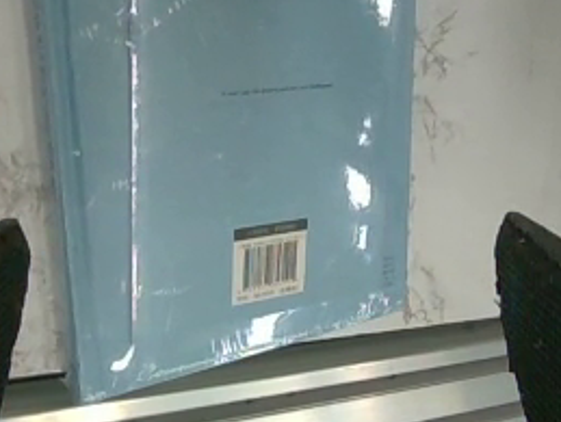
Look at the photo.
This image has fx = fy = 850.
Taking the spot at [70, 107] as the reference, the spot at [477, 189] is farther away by 119 millimeters.
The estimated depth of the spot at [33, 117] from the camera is 289 millimeters.
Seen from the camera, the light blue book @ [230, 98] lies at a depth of 307 millimeters.
